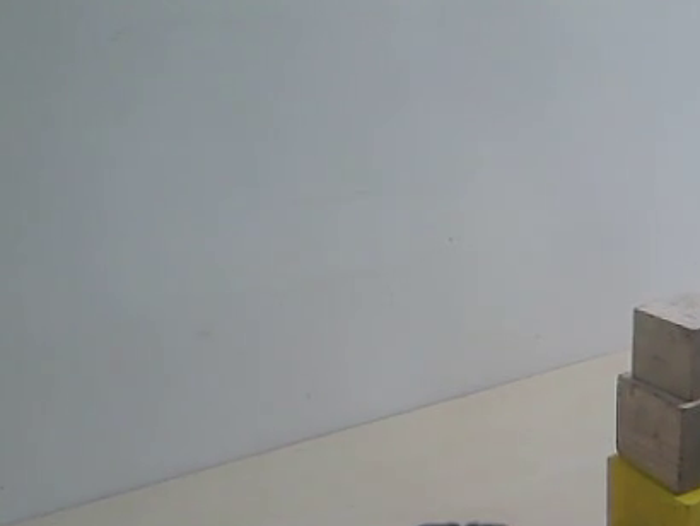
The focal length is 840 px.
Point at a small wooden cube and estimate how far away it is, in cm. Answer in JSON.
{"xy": [690, 337], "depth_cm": 39.1}
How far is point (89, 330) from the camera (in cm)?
65.4
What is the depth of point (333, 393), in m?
0.775
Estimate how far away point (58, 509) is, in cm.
69.3
